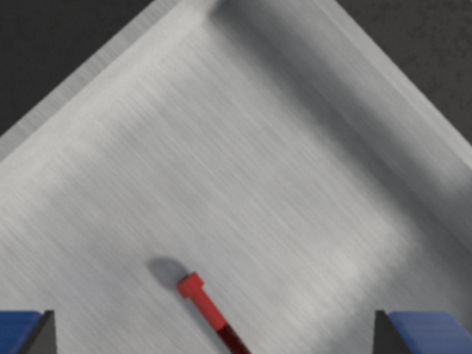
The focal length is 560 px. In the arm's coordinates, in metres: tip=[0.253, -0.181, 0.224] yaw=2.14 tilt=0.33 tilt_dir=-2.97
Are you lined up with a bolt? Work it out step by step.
Bolt: pixel (218, 323)
Spot straight below the gripper: (171, 276)
Gap right in the image: about 0.021 m
Gap up in the image: about -0.021 m
Image right, in the arm's axes = (cos(yaw), sin(yaw)) = (cos(2.14), sin(2.14)) = (-0.539, 0.842)
Image up, in the arm's axes = (-sin(yaw), cos(yaw)) = (-0.842, -0.539)
Move = gap right * image right + gap up * image up = 0.021 * (-0.539, 0.842) + (-0.021) * (-0.842, -0.539) = (0.006, 0.029) m
New position = tip + move = (0.253, -0.181) + (0.006, 0.029) = (0.259, -0.152) m
Length of the move = sqrt(0.006^2 + 0.029^2) = 0.030 m
Lined up (within 0.02 m)? 0.030 >= 0.02, so no
